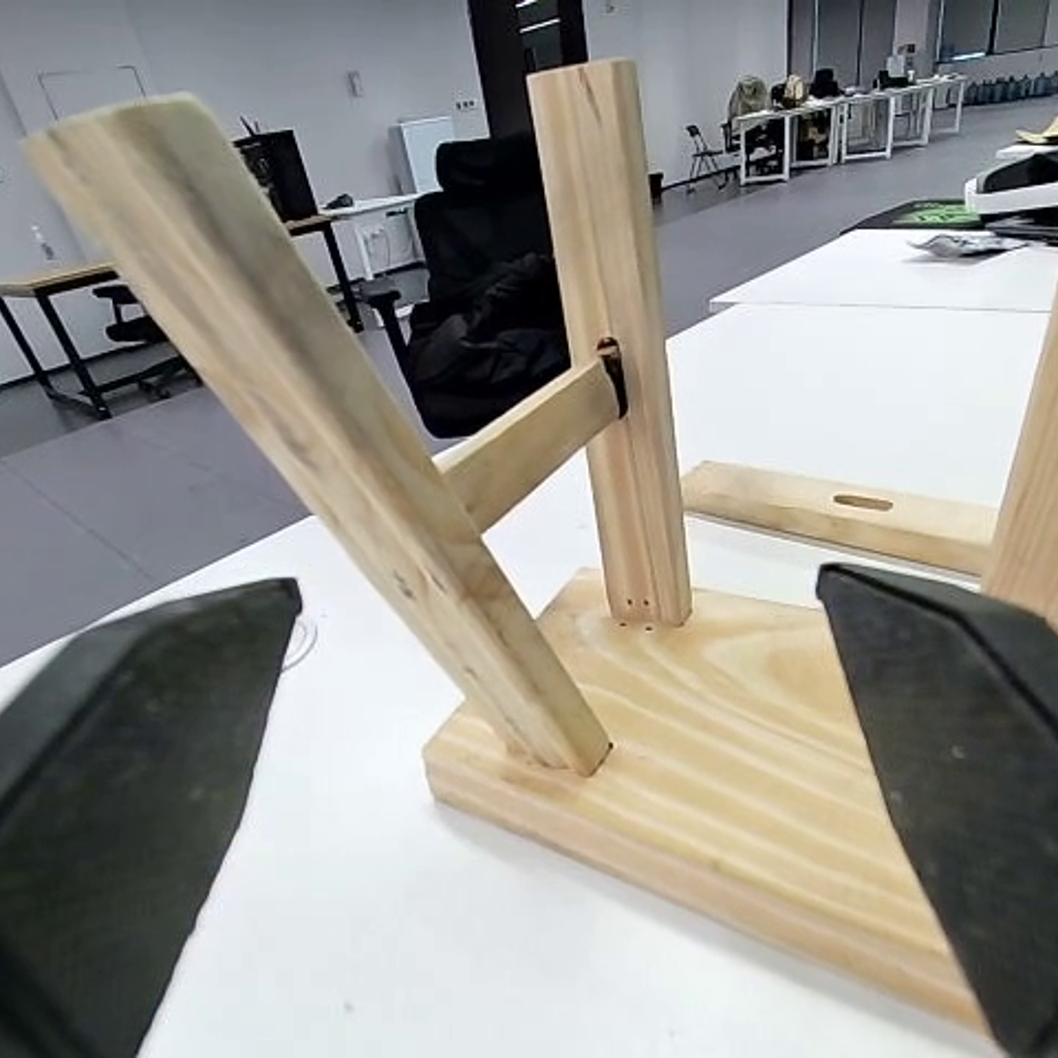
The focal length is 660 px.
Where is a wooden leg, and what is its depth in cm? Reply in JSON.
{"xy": [583, 104], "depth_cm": 20.4}
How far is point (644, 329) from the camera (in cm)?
23.5
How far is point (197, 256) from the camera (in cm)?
12.5
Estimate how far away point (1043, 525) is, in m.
0.219
